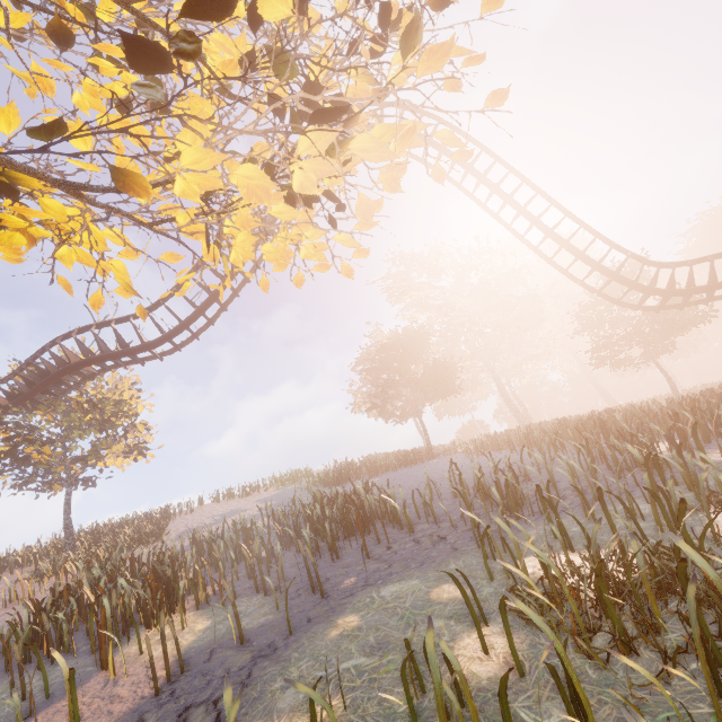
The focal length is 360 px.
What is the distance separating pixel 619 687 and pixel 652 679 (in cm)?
114

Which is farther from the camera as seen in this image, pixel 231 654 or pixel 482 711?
pixel 231 654

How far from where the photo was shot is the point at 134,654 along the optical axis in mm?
6445

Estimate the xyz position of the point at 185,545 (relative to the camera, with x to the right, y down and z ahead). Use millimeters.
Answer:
(-8003, 8415, 16469)

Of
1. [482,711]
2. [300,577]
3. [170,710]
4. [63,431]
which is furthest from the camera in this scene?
[63,431]

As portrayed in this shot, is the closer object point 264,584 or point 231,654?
point 231,654

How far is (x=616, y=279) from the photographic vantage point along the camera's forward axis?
16531mm

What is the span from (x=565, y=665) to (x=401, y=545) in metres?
5.85

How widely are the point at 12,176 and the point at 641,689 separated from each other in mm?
8250

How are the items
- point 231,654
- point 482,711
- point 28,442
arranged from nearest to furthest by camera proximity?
1. point 482,711
2. point 231,654
3. point 28,442

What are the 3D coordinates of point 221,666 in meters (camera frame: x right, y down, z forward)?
(-2.00, 4.39, 5.19)

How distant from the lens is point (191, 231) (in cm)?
479

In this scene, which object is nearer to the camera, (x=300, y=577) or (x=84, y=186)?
(x=84, y=186)

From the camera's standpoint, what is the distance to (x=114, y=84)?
194 inches

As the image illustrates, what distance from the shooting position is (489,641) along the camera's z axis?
408 cm

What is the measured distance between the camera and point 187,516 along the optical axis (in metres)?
27.1

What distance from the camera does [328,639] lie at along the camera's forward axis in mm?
5090

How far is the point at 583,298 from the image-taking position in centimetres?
4778

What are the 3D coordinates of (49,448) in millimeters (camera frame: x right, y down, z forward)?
(-15864, 4446, 18359)

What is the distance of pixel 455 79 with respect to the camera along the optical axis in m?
4.67

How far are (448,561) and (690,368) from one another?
9454 centimetres

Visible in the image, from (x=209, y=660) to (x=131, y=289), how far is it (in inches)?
222

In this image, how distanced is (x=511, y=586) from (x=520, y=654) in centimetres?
103
